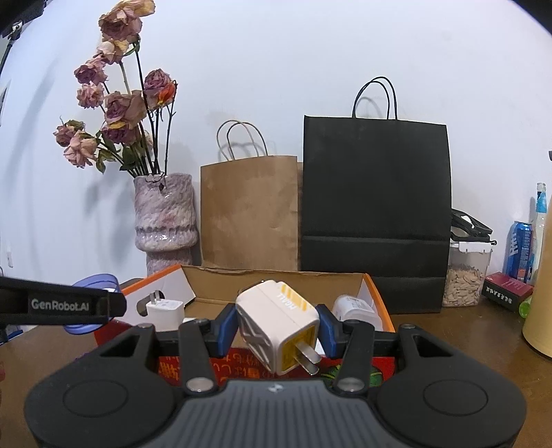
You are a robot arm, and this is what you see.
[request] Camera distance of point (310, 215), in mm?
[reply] Roughly 399 millimeters.
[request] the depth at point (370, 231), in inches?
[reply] Around 15.2 inches.
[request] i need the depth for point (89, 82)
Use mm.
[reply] I'd say 293 millimeters.
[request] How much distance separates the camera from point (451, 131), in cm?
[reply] I'd say 41.6 centimeters.
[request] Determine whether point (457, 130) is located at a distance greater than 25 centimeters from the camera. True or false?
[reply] true
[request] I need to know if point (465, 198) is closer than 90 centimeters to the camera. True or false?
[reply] true
